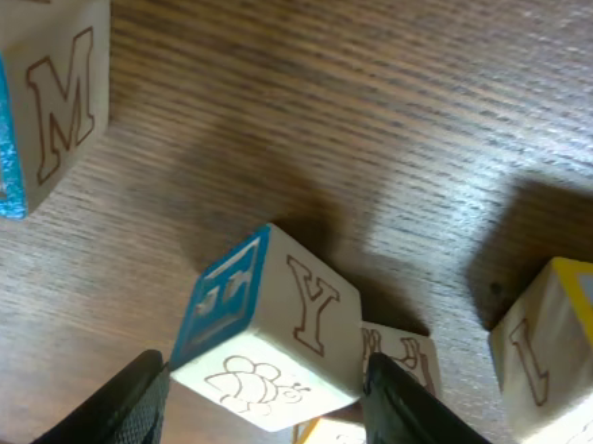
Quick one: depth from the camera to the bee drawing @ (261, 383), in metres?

0.088

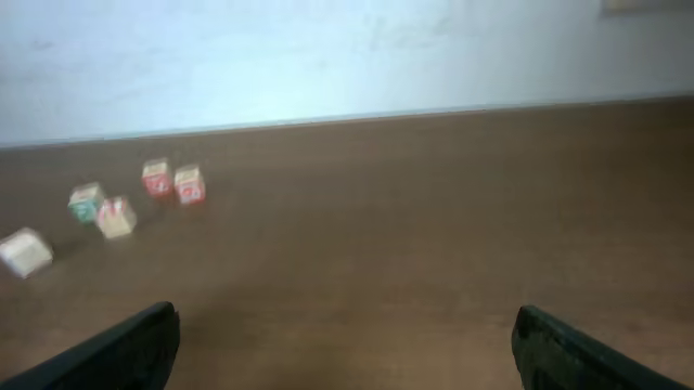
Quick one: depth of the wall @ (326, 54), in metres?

0.562

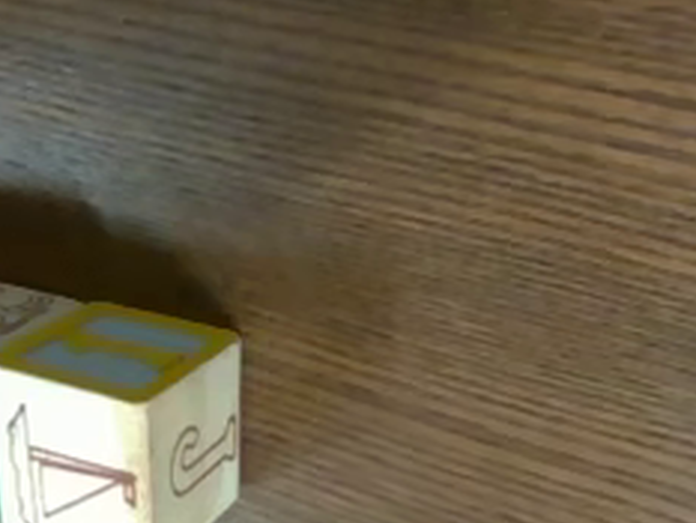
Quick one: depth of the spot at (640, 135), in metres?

0.127

